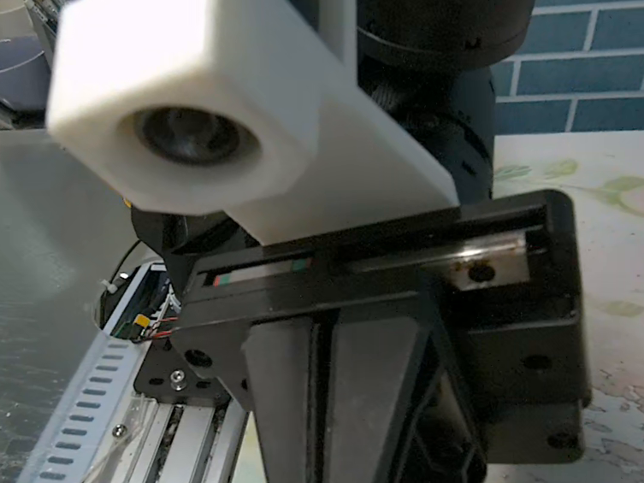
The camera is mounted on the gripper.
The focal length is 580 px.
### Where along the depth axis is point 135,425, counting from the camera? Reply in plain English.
In this image, the depth of point 135,425 is roughly 37.0 cm.

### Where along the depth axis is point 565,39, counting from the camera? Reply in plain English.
In this image, the depth of point 565,39 is roughly 62.8 cm.

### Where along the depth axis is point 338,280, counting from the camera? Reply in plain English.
In this image, the depth of point 338,280 is roughly 13.6 cm.

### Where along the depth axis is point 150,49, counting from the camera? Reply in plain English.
In this image, the depth of point 150,49 is roughly 7.5 cm.

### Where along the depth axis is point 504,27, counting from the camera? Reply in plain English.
In this image, the depth of point 504,27 is roughly 16.8 cm.

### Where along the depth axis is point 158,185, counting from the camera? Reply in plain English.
In this image, the depth of point 158,185 is roughly 9.2 cm.

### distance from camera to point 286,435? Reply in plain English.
The range from the camera to point 286,435 is 11.6 cm.

